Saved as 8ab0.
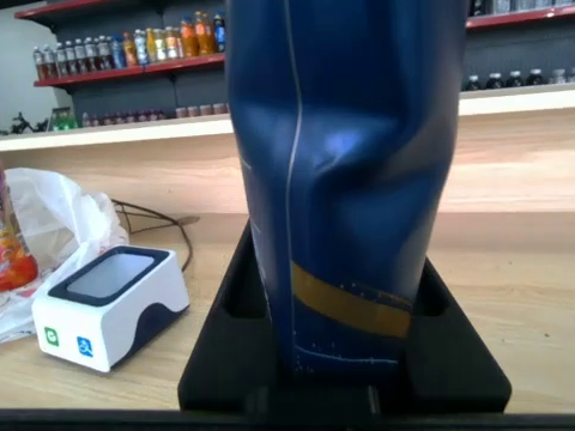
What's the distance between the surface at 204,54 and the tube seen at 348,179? 210.4 centimetres.
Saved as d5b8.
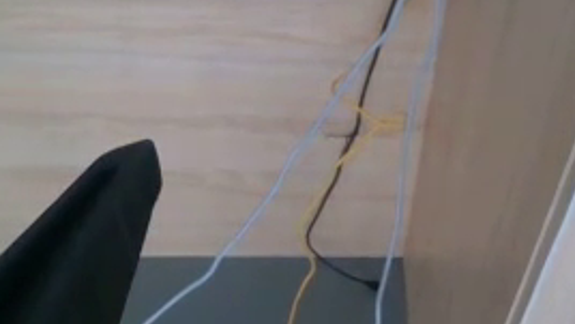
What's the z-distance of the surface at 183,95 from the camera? 104.1 centimetres.
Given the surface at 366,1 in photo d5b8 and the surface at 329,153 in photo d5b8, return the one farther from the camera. The surface at 329,153 in photo d5b8.
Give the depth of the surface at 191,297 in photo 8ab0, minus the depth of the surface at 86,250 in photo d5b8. 35.7 centimetres.
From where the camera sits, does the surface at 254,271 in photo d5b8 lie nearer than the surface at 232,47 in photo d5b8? No.
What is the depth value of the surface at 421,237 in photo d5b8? 104.5 centimetres.
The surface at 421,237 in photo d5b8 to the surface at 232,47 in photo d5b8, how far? 37.4 centimetres.
